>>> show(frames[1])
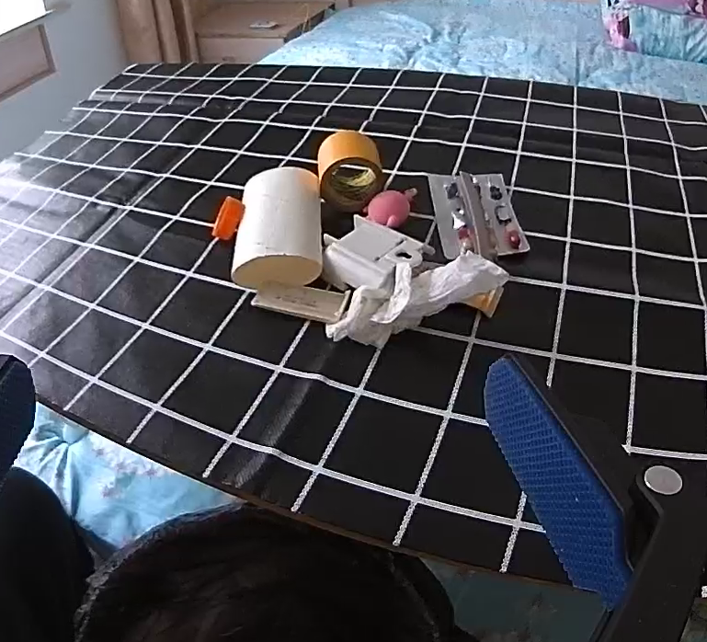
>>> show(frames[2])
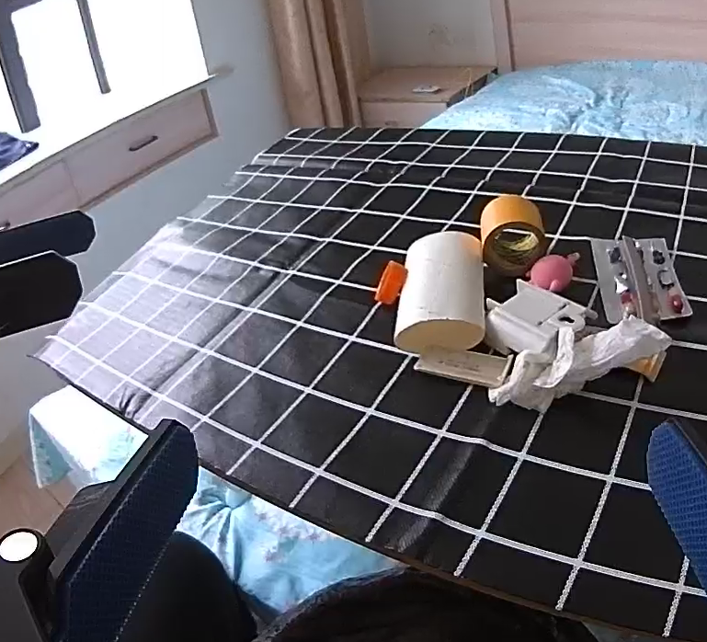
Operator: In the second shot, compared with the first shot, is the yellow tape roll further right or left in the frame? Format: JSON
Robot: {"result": "right"}
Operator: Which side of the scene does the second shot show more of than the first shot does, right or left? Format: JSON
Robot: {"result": "left"}
